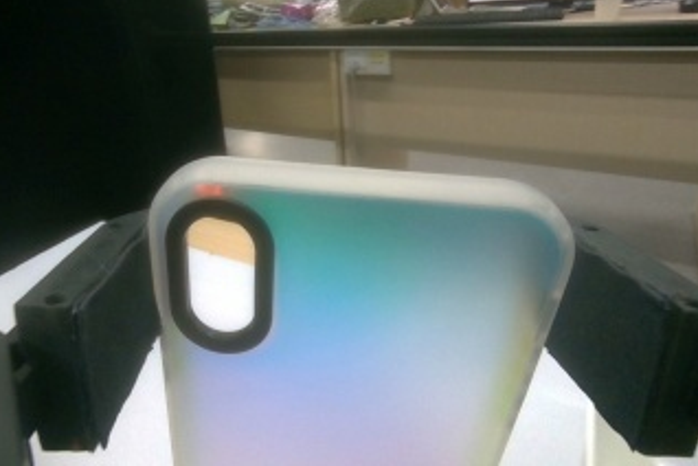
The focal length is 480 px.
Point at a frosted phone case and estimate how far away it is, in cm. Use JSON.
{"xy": [374, 372], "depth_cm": 8.6}
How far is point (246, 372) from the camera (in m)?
0.09
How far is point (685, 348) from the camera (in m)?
0.07
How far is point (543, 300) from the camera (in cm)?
7.8
